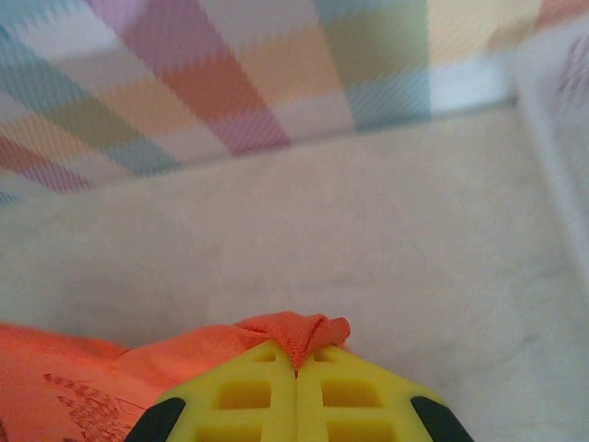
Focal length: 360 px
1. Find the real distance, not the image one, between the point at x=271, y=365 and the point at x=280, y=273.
Around 35.2 cm
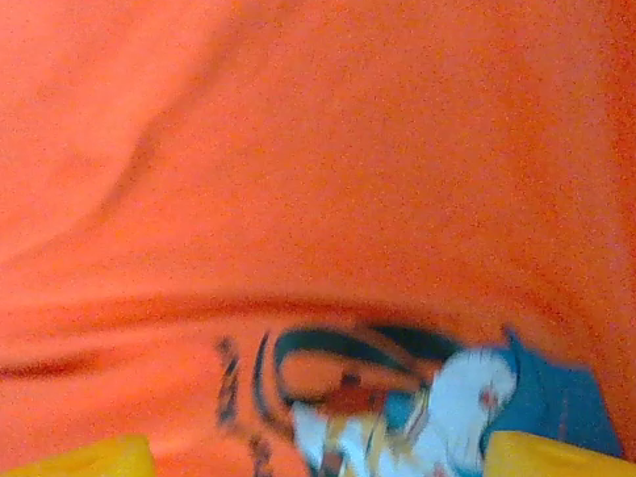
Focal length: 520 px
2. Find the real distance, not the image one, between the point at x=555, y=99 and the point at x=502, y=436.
Around 5.7 cm
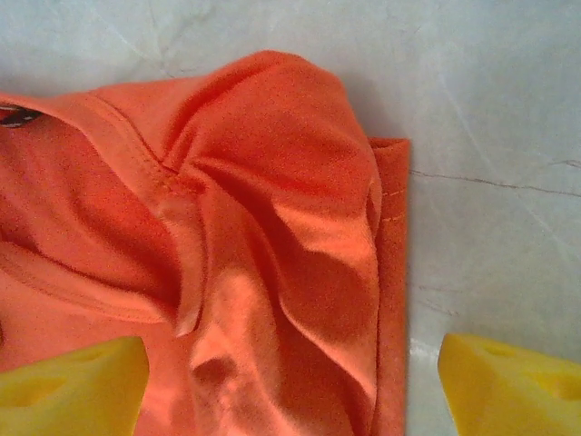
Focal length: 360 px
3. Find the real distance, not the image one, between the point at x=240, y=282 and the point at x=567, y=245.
Around 7.7 cm
